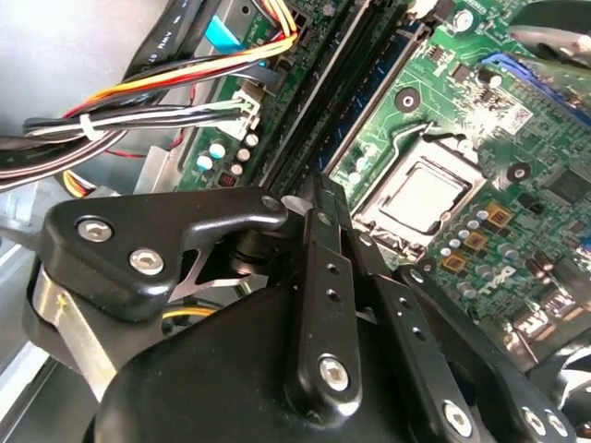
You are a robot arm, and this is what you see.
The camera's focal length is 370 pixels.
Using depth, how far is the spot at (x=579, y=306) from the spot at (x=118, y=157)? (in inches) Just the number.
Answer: 11.5
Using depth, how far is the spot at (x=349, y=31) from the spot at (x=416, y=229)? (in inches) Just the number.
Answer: 4.5
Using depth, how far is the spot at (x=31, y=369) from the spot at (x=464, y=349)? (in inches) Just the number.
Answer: 10.1
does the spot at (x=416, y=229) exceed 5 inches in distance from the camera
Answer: Yes
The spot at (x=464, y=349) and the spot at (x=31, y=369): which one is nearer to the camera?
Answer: spot at (x=464, y=349)
